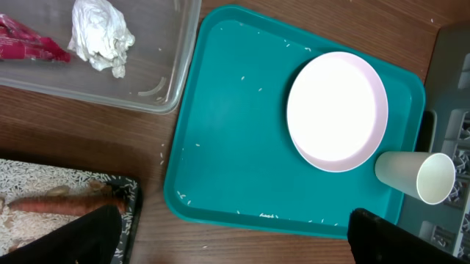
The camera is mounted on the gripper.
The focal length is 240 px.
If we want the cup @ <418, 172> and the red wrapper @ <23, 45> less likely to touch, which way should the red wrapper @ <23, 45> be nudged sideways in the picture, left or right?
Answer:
left
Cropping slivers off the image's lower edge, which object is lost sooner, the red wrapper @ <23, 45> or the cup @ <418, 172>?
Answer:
the cup
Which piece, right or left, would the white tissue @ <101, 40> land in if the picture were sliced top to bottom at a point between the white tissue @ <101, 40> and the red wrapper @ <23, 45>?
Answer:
right
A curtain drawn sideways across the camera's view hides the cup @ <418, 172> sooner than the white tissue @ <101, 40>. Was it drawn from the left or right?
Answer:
right
